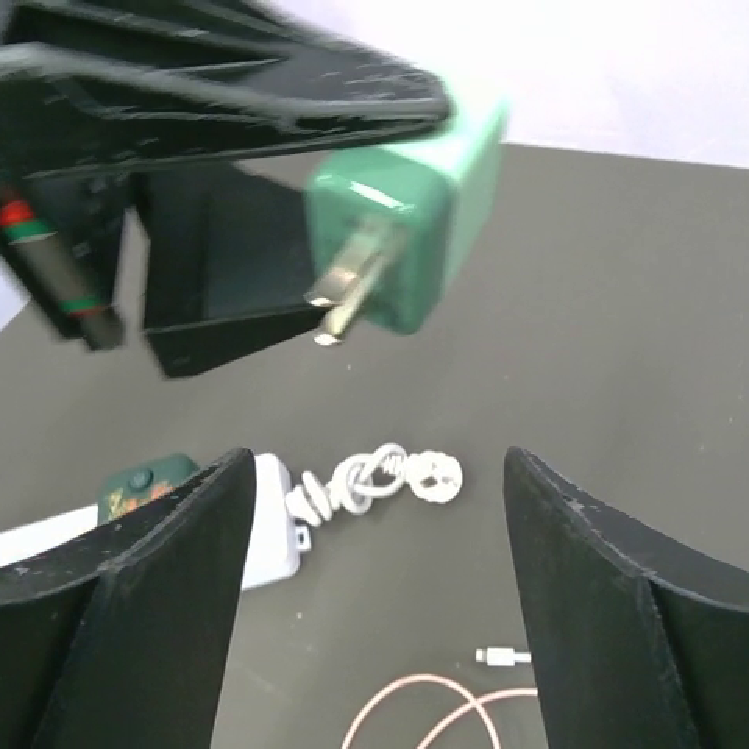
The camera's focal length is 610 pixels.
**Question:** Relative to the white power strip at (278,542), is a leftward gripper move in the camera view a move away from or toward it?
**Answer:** toward

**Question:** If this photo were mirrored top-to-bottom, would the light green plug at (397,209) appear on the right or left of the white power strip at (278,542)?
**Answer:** right

